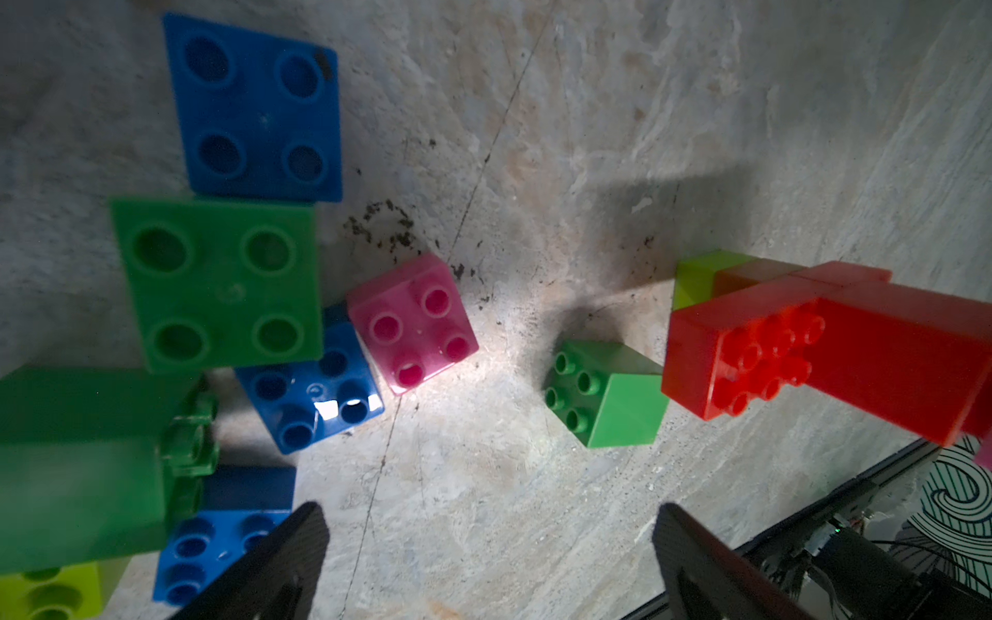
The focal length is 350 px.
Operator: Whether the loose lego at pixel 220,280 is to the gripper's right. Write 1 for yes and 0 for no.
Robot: 0
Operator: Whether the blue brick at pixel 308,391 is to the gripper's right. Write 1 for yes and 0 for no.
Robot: 0
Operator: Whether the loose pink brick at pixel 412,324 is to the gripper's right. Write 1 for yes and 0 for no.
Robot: 0
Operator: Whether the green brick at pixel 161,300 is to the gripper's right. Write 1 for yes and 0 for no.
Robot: 0
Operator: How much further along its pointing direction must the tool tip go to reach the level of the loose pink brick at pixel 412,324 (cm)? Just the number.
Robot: 3.4
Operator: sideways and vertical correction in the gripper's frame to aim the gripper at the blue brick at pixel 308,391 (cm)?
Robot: left: 5.3 and up: 2.4
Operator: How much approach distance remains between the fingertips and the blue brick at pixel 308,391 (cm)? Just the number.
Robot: 1.9
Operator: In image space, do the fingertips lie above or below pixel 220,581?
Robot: above
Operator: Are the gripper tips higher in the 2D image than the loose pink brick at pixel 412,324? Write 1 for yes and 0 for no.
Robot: 0
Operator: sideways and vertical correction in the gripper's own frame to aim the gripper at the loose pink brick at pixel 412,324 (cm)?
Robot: left: 2.4 and up: 3.7
